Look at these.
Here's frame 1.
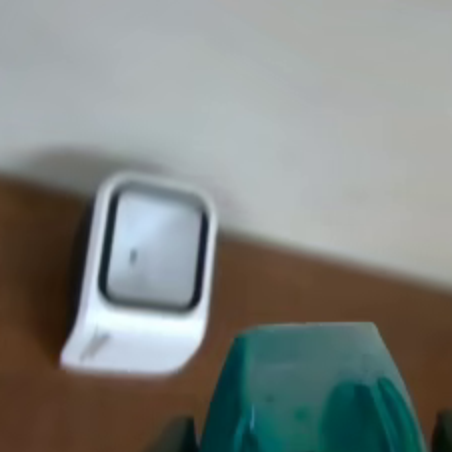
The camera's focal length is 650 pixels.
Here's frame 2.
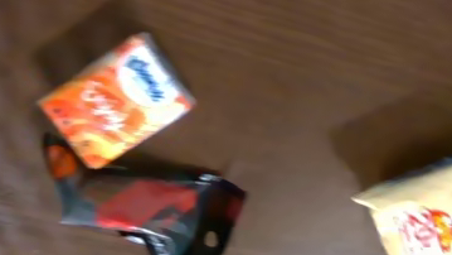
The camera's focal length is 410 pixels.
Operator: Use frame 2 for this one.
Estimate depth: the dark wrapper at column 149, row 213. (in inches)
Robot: Approximately 10.0 inches.
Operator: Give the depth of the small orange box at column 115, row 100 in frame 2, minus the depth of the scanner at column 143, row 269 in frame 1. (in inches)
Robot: -7.7 inches.
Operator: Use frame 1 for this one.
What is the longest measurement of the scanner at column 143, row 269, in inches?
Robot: Approximately 5.5 inches.
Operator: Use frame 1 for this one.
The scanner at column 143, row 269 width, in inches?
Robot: Approximately 3.5 inches.
